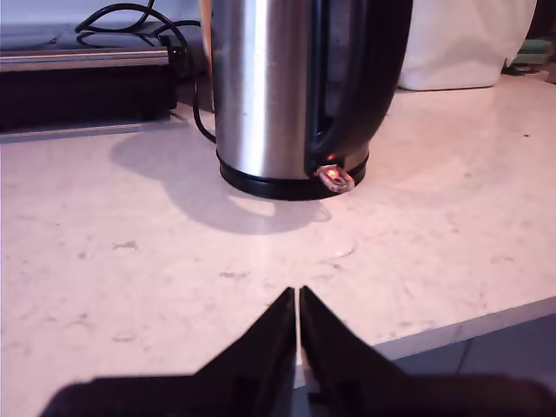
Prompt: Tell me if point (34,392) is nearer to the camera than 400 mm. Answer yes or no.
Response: Yes

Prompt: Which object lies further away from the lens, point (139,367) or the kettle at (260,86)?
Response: The kettle at (260,86)

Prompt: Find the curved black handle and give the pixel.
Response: (369,79)

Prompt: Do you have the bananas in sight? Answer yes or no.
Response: No

